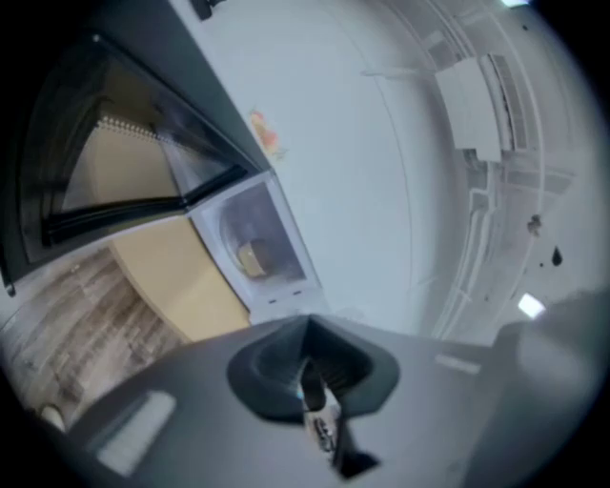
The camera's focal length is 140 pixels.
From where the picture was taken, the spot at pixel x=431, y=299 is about 196.7 cm away.
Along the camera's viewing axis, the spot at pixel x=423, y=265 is 161.0 cm out.
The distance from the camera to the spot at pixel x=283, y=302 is 38.9 cm.
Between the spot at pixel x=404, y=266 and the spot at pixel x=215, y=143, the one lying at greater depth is the spot at pixel x=404, y=266.
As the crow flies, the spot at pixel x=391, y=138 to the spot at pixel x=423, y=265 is 160.1 cm.
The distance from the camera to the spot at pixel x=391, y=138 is 100.3 cm.
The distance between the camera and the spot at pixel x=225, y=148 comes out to 11.5 cm.
